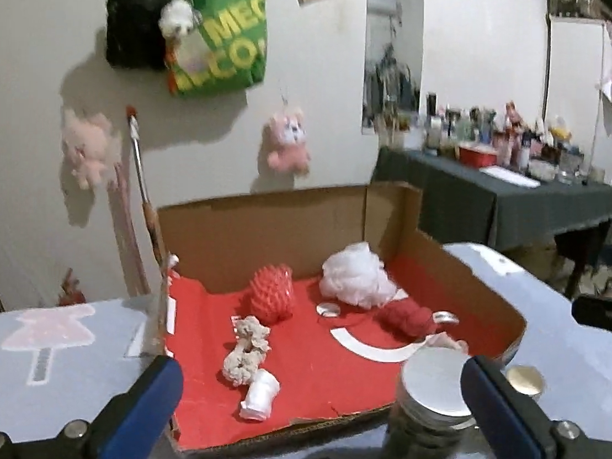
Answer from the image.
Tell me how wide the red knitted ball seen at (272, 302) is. The red knitted ball seen at (272, 302) has a width of 5.3 centimeters.
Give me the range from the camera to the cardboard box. The distance from the camera to the cardboard box is 42.6 centimeters.
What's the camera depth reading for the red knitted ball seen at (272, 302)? The camera sees the red knitted ball seen at (272, 302) at a depth of 38.4 centimeters.
